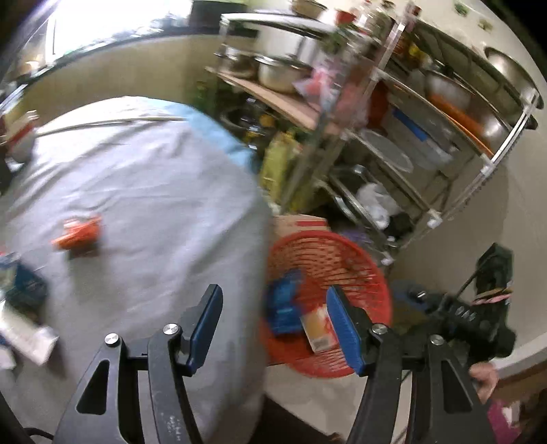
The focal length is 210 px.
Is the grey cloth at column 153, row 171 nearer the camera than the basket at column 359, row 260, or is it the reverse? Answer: the grey cloth
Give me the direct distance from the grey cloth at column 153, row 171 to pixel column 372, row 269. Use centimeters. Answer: about 40.8 centimeters
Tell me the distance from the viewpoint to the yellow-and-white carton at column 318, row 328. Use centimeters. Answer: about 33.1 centimeters
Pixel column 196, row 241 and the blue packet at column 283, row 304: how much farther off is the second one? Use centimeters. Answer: about 11.7 centimeters
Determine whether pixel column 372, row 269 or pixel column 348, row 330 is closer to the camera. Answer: pixel column 348, row 330
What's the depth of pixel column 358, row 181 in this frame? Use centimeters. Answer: about 66.6 centimeters
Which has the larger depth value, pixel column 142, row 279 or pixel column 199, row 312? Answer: pixel column 142, row 279
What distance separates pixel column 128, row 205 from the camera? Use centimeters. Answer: about 23.4 centimeters
